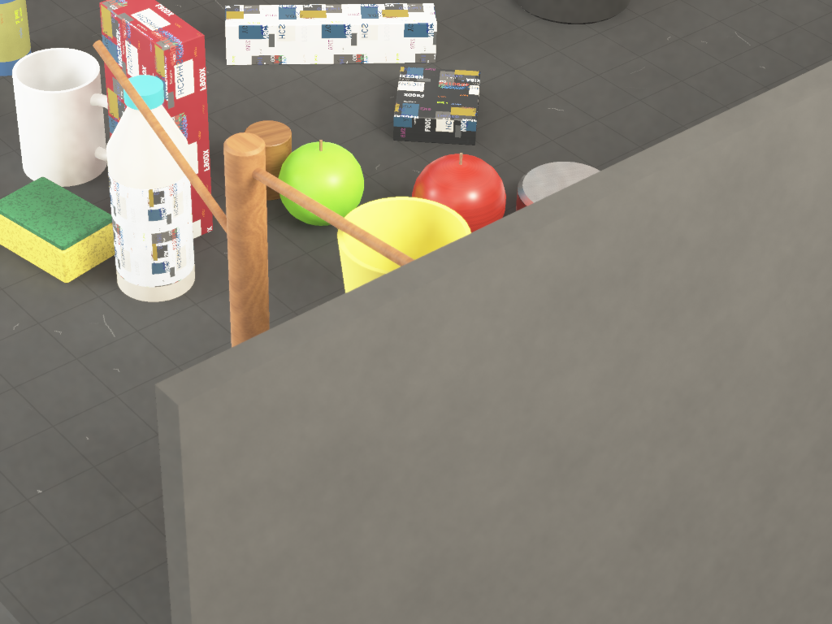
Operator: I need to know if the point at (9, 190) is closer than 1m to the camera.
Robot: no
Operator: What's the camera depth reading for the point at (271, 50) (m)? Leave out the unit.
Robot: 1.9
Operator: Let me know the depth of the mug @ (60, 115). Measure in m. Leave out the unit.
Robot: 1.7
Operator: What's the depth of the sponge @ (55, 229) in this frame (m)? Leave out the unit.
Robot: 1.6
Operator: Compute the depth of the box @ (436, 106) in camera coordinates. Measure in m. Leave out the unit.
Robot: 1.8
